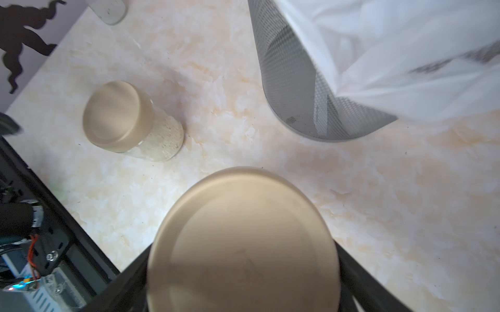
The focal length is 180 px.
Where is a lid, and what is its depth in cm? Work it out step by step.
Pixel: (244, 237)
Edge pixels: (154, 239), (332, 239)
Apparent span = 332 − 154 = 178 px
Actual span ≈ 7.5 cm
Distance = focal length × actual span ÷ apparent span = 180 × 7.5 ÷ 178 = 7.6 cm
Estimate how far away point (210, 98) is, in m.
0.32
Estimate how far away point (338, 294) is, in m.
0.07
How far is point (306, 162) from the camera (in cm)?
27.1
